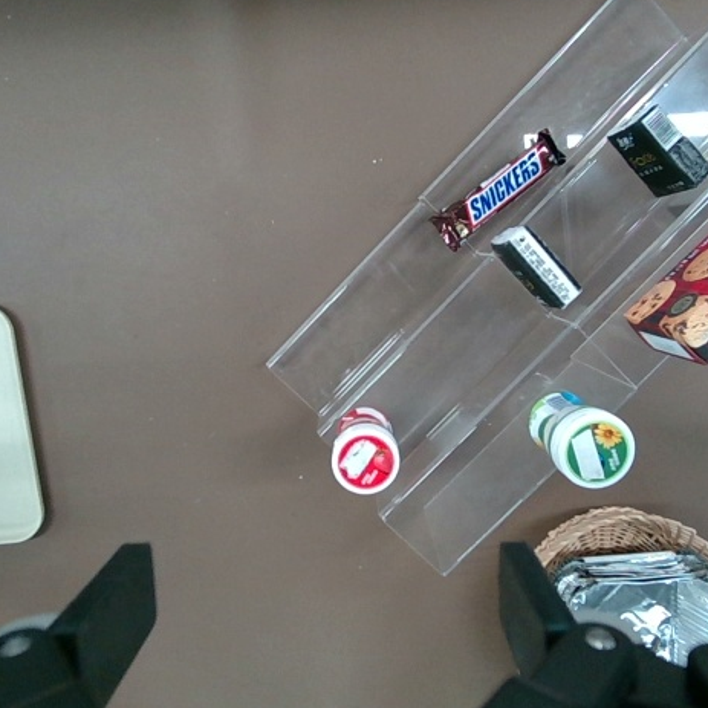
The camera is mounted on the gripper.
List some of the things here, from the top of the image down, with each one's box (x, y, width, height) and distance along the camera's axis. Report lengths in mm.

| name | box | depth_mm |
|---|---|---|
| chocolate candy bar | [431, 130, 135, 121] | 524 |
| white green-lidded container | [529, 391, 107, 98] | 378 |
| white red-lidded container | [332, 407, 69, 88] | 432 |

